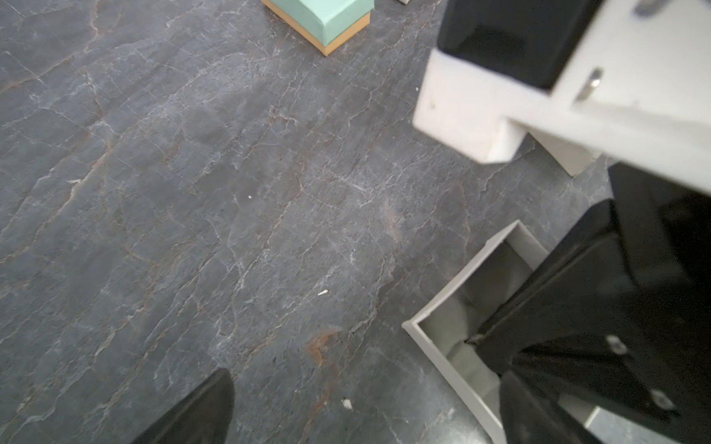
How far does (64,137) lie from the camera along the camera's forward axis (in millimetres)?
187

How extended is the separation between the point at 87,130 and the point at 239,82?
100 millimetres

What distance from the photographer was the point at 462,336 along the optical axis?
0.485 ft

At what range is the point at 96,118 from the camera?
0.192 meters

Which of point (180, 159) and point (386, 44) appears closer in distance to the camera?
point (180, 159)

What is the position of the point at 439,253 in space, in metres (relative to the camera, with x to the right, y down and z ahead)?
(0.050, 0.018, 0.162)

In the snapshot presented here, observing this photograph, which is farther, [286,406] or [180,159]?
[180,159]

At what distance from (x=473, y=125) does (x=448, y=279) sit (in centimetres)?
10.5

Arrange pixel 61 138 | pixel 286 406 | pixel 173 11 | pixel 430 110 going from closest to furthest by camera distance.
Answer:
pixel 430 110 → pixel 286 406 → pixel 61 138 → pixel 173 11

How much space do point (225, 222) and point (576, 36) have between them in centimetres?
17.1

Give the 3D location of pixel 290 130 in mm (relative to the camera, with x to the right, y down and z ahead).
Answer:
(-44, -58, 189)

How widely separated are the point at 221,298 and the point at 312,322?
5.2 centimetres

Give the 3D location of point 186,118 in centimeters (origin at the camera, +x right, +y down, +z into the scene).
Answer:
(-11.4, -6.6, 19.2)

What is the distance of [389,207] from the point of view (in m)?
0.172

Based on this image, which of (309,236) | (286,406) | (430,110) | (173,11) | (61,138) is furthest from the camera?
(173,11)

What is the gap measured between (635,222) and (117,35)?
0.321 m

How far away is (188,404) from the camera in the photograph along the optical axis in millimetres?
77

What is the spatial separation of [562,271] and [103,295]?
217 mm

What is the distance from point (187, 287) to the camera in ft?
0.514

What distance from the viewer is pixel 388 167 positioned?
0.180 metres

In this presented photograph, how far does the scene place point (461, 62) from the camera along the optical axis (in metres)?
0.067

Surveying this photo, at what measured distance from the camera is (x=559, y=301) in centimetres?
8.4

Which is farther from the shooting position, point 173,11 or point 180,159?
point 173,11
